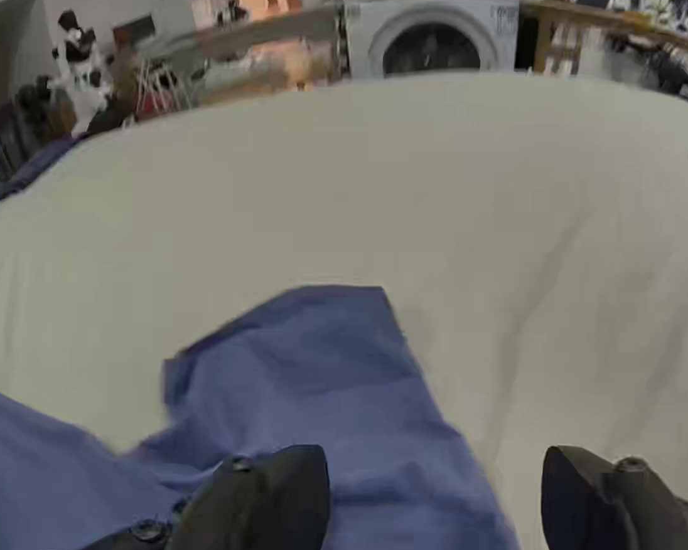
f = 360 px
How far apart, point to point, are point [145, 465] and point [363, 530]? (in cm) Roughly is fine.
15 centimetres

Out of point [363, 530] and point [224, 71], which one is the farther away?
Point [224, 71]

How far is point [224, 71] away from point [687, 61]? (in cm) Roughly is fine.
430 centimetres

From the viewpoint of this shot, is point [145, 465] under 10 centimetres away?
Nope

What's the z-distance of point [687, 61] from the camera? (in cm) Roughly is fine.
206 centimetres

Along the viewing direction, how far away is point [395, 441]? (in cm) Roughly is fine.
18 centimetres

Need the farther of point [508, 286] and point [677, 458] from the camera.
Point [508, 286]

